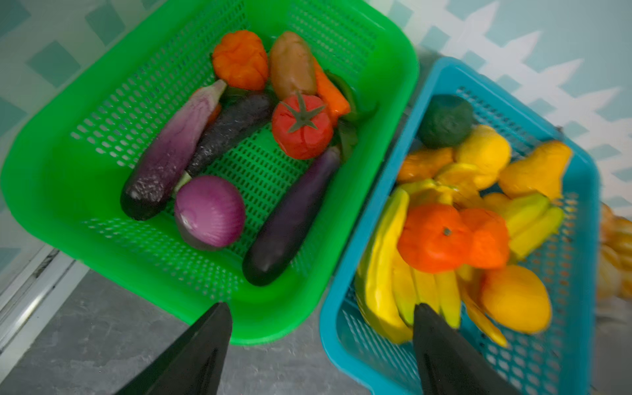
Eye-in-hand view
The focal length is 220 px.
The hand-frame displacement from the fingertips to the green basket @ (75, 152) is 0.210 metres left, 0.029 metres up and 0.126 metres forward.
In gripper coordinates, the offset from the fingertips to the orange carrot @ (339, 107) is 0.030 metres right, 0.047 metres up and 0.256 metres forward.
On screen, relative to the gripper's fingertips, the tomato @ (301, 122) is higher.
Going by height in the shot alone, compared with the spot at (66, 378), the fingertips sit higher.
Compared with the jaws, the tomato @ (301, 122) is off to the left.
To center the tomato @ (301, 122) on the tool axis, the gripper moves 0.018 metres left and 0.039 metres up.
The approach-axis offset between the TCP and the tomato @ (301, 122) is 0.199 metres.
